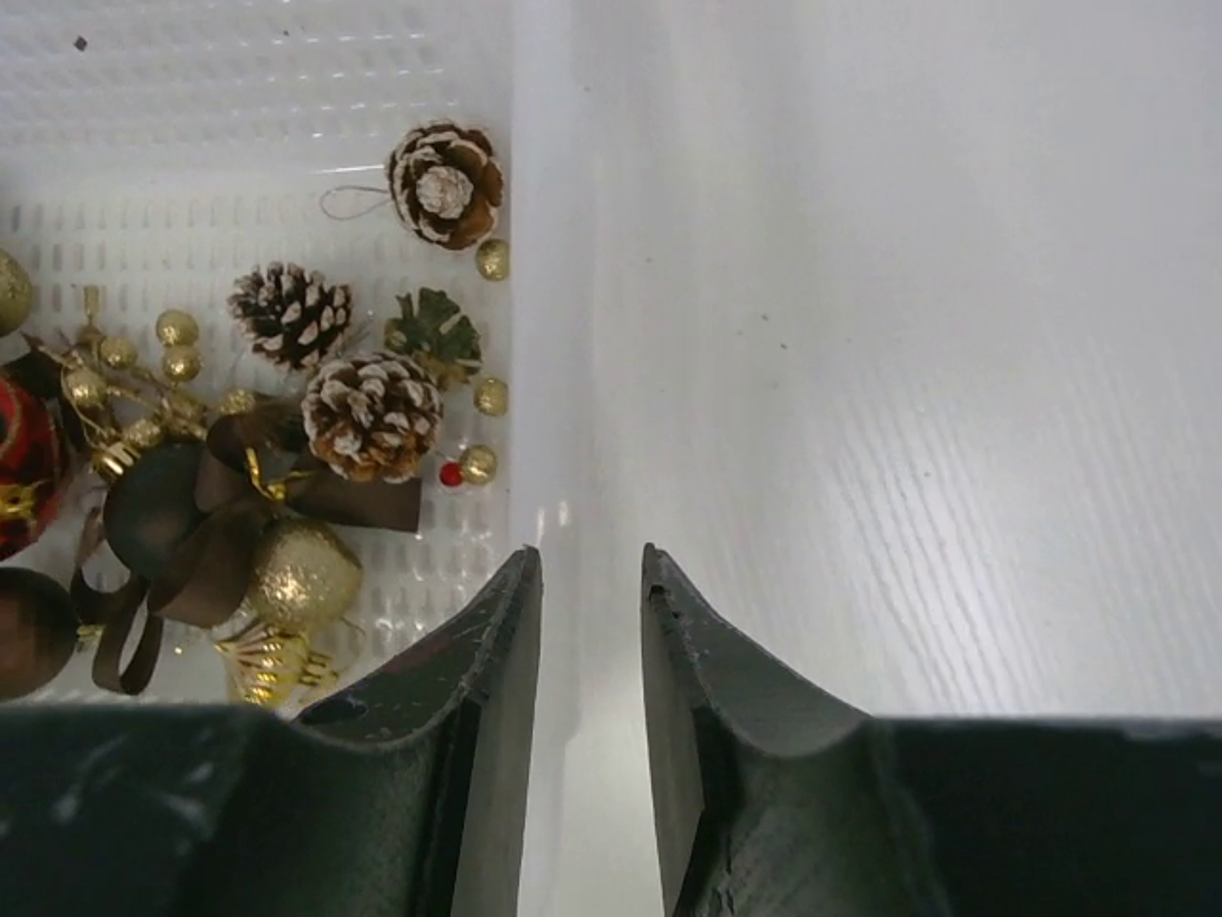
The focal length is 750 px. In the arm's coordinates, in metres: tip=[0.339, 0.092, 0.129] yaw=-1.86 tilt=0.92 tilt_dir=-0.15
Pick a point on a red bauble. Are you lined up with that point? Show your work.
Red bauble: at (31, 444)
Where the gripper would land if lowered straight down: (652, 535)
Error right in the image ≈ -0.195 m
Error up in the image ≈ 0.028 m
Image right, in the arm's axes = (cos(yaw), sin(yaw)) = (cos(-1.86), sin(-1.86)) = (-0.285, -0.958)
Image up, in the arm's axes = (-sin(yaw), cos(yaw)) = (0.958, -0.285)
Move = error right × image right + error up × image up = -0.195 × (-0.285, -0.958) + 0.028 × (0.958, -0.285) = (0.082, 0.179) m
Goal = tip + move = (0.339, 0.092) + (0.082, 0.179) = (0.421, 0.271) m
Distance to move = √(0.082² + 0.179²) = 0.197 m
Lined up (within 0.02 m)? 0.197 ≥ 0.02, so no
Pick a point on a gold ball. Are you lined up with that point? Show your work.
Gold ball: at (308, 574)
Where the gripper would land if lowered straight down: (652, 535)
Error right in the image ≈ -0.108 m
Error up in the image ≈ -0.013 m
Image right, in the arm's axes = (cos(yaw), sin(yaw)) = (cos(-1.86), sin(-1.86)) = (-0.285, -0.958)
Image up, in the arm's axes = (-sin(yaw), cos(yaw)) = (0.958, -0.285)
Move = error right × image right + error up × image up = -0.108 × (-0.285, -0.958) + (-0.013) × (0.958, -0.285) = (0.018, 0.107) m
Goal = tip + move = (0.339, 0.092) + (0.018, 0.107) = (0.357, 0.199) m
Distance to move = √(0.018² + 0.107²) = 0.109 m
Lined up (within 0.02 m)? 0.109 ≥ 0.02, so no
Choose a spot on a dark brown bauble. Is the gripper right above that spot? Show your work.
Dark brown bauble: at (149, 514)
Where the gripper would land if lowered straight down: (652, 535)
Error right in the image ≈ -0.155 m
Error up in the image ≈ 0.005 m
Image right, in the arm's axes = (cos(yaw), sin(yaw)) = (cos(-1.86), sin(-1.86)) = (-0.285, -0.958)
Image up, in the arm's axes = (-sin(yaw), cos(yaw)) = (0.958, -0.285)
Move = error right × image right + error up × image up = -0.155 × (-0.285, -0.958) + 0.005 × (0.958, -0.285) = (0.049, 0.147) m
Goal = tip + move = (0.339, 0.092) + (0.049, 0.147) = (0.388, 0.239) m
Distance to move = √(0.049² + 0.147²) = 0.155 m
Lined up (within 0.02 m)? 0.155 ≥ 0.02, so no
